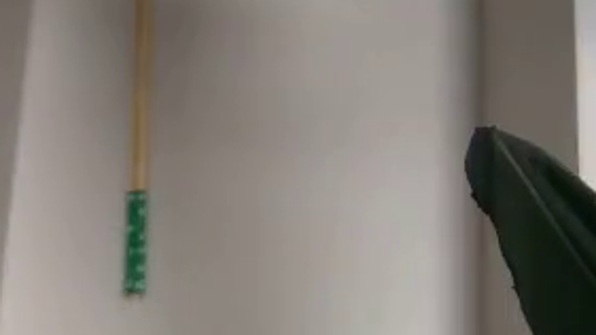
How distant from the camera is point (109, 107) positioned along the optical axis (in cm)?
45.6

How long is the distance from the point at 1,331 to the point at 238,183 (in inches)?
7.33

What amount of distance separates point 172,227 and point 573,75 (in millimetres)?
244

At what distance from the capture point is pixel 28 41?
0.443m

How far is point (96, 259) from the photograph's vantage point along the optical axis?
44.4cm

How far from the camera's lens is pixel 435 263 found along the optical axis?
1.512 feet

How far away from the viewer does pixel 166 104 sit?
46.2 cm

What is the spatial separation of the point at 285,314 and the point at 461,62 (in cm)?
20.1

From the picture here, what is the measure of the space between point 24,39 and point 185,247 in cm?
17.5

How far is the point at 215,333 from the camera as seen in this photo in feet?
1.462

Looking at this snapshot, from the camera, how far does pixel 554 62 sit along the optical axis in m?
0.382

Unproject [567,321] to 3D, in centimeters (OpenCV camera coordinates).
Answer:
(3.6, 2.1, 10.4)

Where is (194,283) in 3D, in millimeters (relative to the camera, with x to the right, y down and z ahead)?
(-69, 75, 448)

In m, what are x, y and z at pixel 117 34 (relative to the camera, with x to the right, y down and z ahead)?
(-0.124, -0.091, 0.463)

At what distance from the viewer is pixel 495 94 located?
18.06 inches

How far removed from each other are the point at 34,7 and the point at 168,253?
19.0 centimetres

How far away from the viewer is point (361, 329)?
1.484ft

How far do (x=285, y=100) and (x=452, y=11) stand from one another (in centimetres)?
12.5
